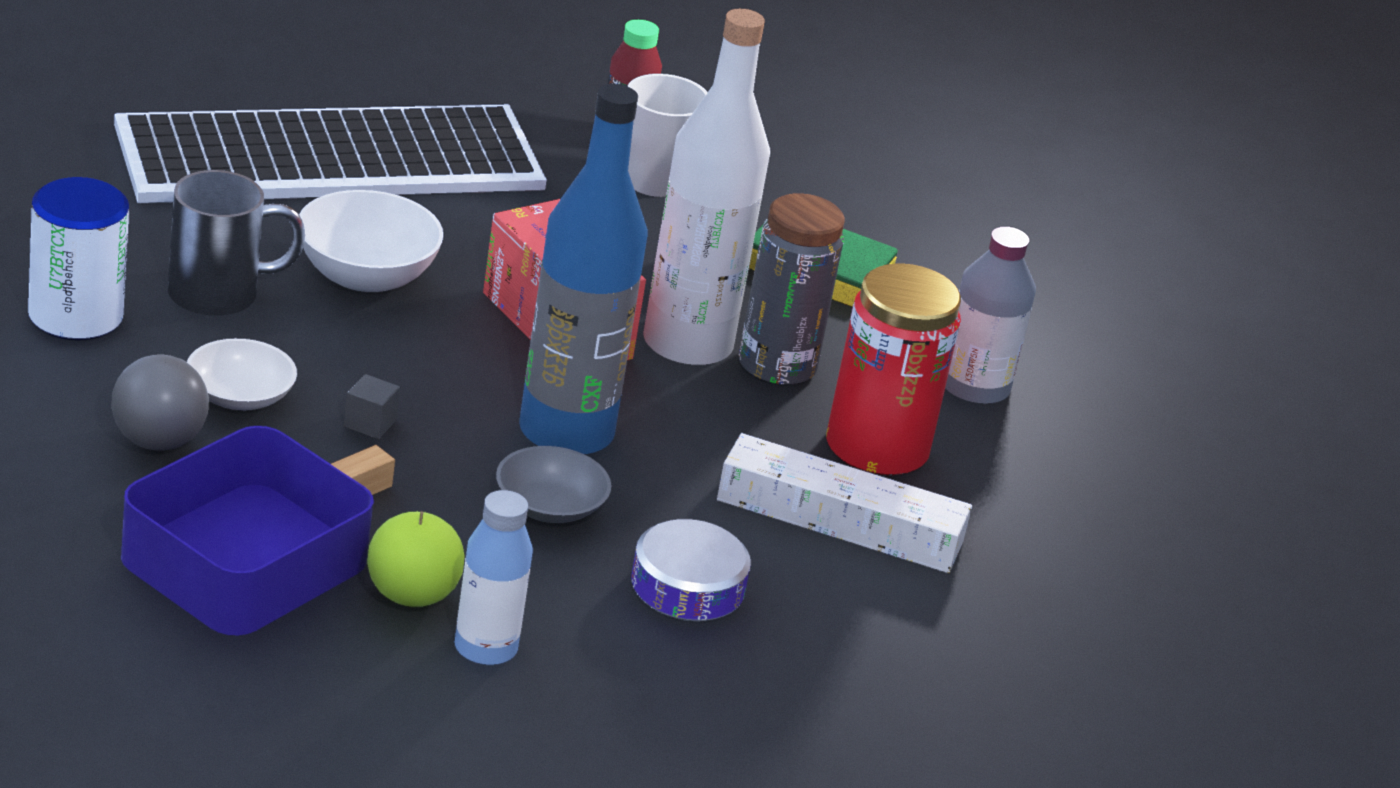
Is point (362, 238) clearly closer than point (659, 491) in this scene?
No

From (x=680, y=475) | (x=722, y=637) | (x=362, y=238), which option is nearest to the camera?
(x=722, y=637)

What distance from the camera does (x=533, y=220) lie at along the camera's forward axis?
2548 millimetres

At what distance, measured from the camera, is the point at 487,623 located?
2177mm

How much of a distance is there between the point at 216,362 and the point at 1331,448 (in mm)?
920

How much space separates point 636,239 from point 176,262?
40.6cm

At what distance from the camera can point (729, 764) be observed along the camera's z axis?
7.047 ft

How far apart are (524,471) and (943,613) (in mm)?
337

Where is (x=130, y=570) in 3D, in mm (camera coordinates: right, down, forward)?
(-407, 126, 2223)

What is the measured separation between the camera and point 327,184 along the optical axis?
2672 mm

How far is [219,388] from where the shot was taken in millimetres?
2417

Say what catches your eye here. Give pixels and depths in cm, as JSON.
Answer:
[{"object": "keyboard", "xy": [333, 150], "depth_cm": 271.8}]

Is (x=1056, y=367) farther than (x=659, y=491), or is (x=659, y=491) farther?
(x=1056, y=367)

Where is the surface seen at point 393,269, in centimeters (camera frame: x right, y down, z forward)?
(-24.9, -10.1, 252.3)

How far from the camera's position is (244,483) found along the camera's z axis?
232.0 cm

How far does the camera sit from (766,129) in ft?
9.494

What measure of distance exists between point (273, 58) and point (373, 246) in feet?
1.095

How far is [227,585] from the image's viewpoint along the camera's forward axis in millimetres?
2158
